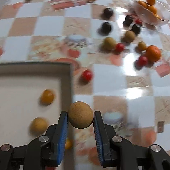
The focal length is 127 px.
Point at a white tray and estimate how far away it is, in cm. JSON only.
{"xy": [14, 73], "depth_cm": 22.2}
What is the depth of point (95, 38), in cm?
26.7
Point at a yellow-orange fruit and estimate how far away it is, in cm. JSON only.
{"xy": [47, 96], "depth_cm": 19.7}
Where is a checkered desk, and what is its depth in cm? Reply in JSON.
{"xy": [43, 24], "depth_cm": 26.8}
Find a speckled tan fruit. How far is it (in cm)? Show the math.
Pixel: (80, 115)
Opposite edges: (68, 115), (93, 115)
Size in pixels = 93 - 68 = 25 px
True size ≈ 2.3 cm
Depth = focal length · true size / size in pixels = 127 · 2.3 / 25 = 11.7 cm
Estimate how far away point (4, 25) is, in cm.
25.8
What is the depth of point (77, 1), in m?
0.304
